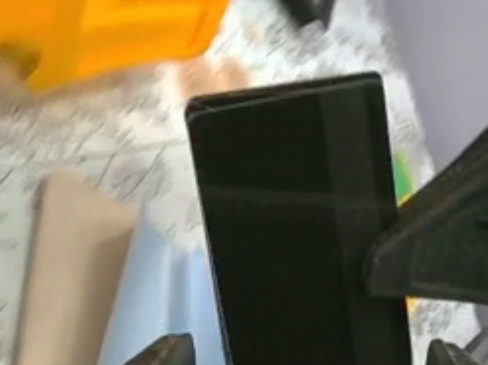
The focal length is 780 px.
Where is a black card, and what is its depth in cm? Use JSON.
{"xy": [295, 166], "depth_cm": 19.7}
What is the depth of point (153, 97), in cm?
38.9
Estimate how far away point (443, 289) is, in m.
0.22
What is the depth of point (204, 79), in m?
0.44
